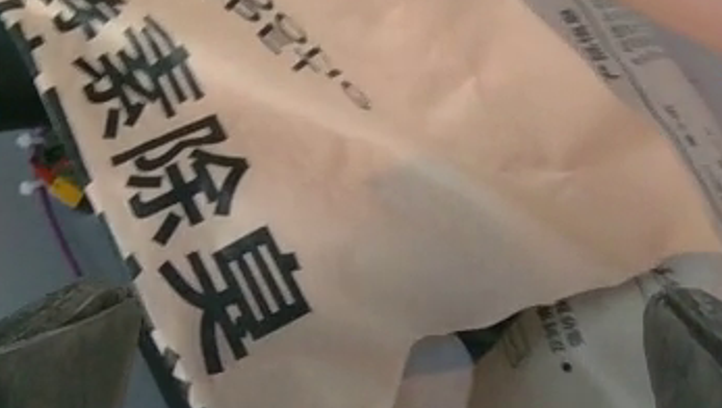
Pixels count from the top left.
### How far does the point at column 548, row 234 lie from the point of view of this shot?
16.1 centimetres or so.

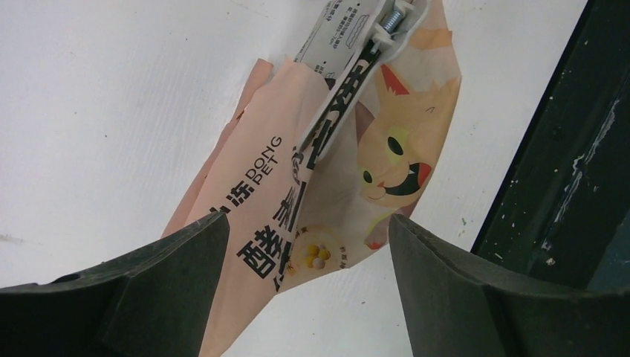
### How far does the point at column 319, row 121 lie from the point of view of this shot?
15.7 centimetres or so.

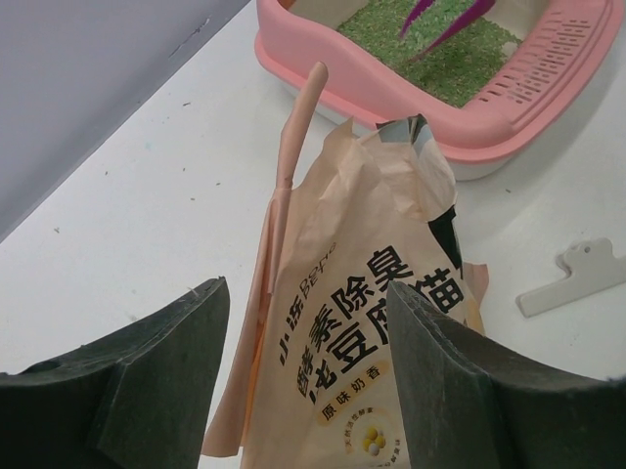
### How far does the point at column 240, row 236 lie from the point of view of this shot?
50.5 centimetres or so.

